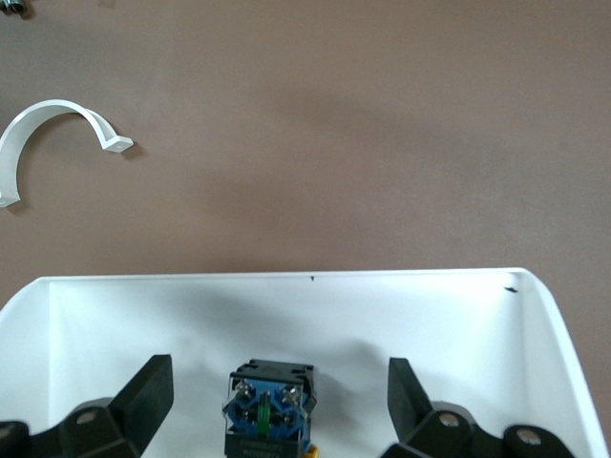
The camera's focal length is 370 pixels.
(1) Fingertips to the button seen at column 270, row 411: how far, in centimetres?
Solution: 2.0
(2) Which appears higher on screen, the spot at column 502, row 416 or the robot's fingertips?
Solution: the robot's fingertips
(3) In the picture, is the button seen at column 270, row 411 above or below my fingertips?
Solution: below
